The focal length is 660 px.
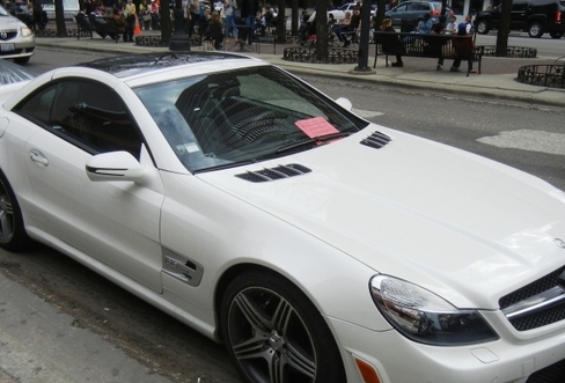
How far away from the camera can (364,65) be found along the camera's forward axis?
15.5 meters

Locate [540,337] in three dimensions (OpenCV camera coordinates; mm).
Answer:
(1021, 578, 2609)

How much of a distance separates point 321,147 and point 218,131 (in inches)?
24.3

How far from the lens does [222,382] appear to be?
10.9 feet

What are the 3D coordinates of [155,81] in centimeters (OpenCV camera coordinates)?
(-76, -66, 395)

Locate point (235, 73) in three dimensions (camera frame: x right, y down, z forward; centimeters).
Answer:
(-31, -78, 432)

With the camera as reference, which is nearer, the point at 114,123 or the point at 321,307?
the point at 321,307

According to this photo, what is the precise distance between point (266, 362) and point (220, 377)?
402 mm

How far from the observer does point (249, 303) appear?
117 inches

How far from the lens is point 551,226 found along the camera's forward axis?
10.2ft

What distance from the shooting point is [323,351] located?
2.69m

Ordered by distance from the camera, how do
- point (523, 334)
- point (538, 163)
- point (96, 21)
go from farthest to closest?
1. point (96, 21)
2. point (538, 163)
3. point (523, 334)

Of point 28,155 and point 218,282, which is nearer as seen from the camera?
point 218,282

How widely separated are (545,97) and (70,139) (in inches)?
396

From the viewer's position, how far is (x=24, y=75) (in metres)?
7.57

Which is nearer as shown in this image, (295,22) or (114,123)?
(114,123)

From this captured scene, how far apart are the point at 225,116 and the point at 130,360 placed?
1.49m

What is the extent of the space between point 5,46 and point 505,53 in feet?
46.4

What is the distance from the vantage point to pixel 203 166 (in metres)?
3.46

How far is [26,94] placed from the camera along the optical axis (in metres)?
4.66

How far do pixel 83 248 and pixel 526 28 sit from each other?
35.2 meters

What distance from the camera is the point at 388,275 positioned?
257cm

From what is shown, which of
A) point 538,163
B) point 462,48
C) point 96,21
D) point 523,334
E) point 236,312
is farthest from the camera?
point 96,21
